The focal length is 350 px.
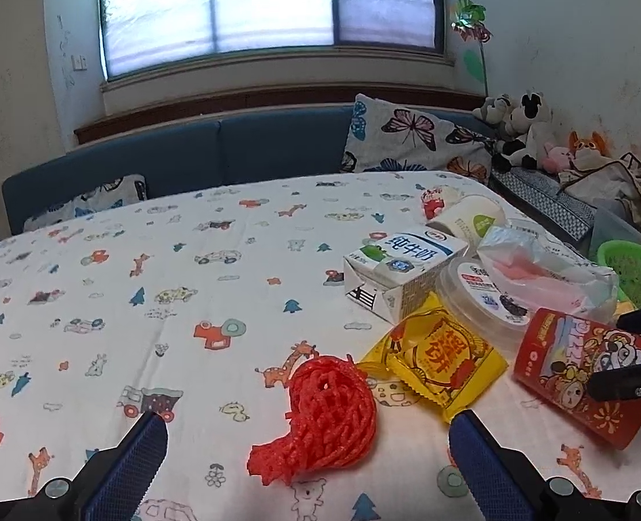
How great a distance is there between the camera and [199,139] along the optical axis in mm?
1234

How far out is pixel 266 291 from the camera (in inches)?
12.88

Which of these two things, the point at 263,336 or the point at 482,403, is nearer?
the point at 482,403

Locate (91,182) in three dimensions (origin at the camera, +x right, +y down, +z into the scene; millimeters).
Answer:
(-906, -352, 1193)

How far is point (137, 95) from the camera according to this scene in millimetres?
1671

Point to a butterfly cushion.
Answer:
[415, 139]

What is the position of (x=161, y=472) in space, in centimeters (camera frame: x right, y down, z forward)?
(-9.6, 12.4, 16.9)

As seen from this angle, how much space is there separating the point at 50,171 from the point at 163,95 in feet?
2.684

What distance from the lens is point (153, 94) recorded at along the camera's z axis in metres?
1.686

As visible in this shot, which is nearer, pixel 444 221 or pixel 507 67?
pixel 444 221

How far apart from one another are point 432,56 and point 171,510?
92.16 inches

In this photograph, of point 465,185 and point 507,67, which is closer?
point 465,185

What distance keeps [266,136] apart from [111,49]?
134.7 centimetres

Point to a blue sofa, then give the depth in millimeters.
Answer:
[214,153], 1257 millimeters

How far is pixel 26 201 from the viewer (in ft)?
3.744

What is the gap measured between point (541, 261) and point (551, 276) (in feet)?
0.049

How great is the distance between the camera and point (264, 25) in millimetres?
1706

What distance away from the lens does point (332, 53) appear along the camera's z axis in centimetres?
176.7

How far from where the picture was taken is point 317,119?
1.266m
